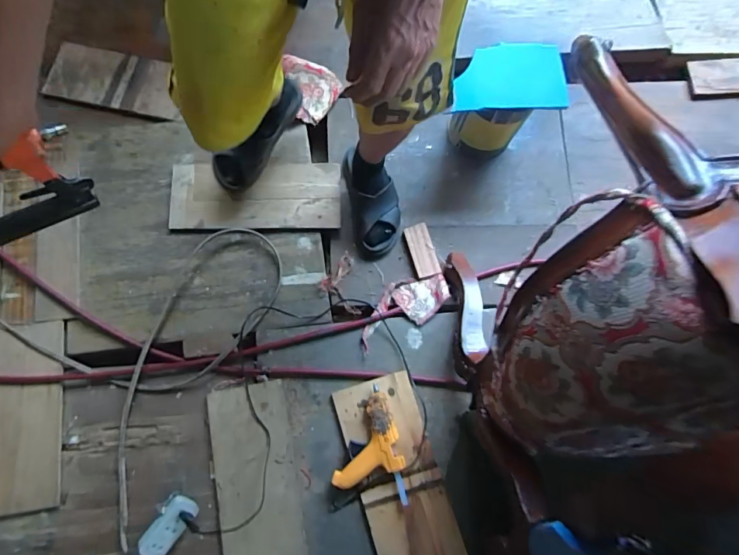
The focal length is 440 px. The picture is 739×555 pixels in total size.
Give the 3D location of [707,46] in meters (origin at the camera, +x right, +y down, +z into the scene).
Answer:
(0.929, -0.637, 1.293)

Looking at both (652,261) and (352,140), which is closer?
(652,261)

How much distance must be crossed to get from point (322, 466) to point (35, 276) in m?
0.797

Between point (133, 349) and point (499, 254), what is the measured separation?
2.905ft

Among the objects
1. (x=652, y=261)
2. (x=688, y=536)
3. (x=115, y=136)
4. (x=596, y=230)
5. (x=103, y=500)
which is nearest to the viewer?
(x=652, y=261)

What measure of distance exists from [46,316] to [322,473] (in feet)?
2.421

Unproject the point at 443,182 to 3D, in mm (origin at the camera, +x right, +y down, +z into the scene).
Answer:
(182, -237, 1116)

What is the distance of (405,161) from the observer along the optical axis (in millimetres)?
1138

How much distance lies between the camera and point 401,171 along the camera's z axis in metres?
1.125

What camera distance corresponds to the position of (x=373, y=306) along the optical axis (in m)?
1.016

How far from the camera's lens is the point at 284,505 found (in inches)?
34.51

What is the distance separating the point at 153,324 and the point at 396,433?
0.598m

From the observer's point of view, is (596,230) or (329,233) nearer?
(596,230)

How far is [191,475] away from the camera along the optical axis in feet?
2.963

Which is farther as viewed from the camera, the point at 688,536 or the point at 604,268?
the point at 688,536

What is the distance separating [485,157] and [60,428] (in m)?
1.200

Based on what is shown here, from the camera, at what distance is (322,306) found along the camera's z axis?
1020 mm

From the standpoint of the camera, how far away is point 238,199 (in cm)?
104.7

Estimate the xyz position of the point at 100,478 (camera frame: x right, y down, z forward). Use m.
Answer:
(-0.574, 0.428, 0.884)

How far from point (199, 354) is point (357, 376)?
35.6 cm

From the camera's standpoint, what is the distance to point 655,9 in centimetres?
129.1

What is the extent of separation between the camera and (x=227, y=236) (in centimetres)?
102.8

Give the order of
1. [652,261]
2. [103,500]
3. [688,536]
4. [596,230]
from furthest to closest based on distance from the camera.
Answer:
[688,536] → [103,500] → [596,230] → [652,261]
